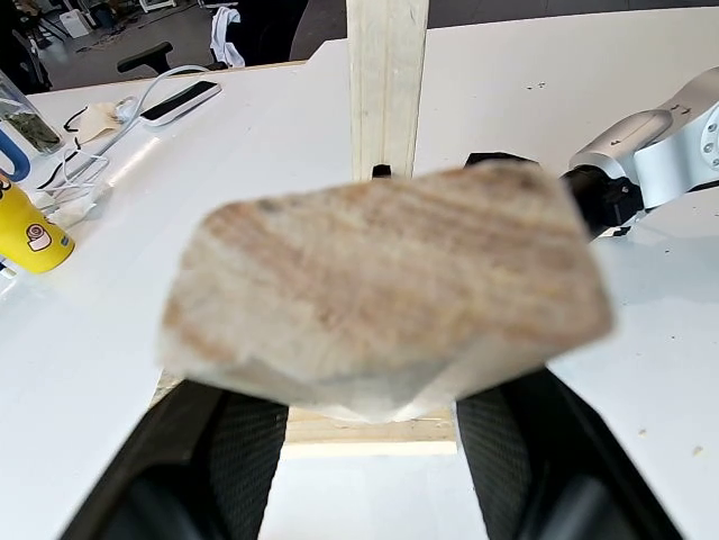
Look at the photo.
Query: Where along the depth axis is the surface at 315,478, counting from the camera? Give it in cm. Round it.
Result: Somewhere near 24 cm.
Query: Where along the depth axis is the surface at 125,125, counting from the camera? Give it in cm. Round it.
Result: Somewhere near 68 cm.
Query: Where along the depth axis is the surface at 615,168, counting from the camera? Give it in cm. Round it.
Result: Somewhere near 23 cm.
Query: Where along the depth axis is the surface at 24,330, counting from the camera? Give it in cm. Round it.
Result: Somewhere near 39 cm.
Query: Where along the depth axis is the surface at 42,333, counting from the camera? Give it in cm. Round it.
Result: Somewhere near 38 cm.
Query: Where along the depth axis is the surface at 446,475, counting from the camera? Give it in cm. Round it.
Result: Somewhere near 22 cm.
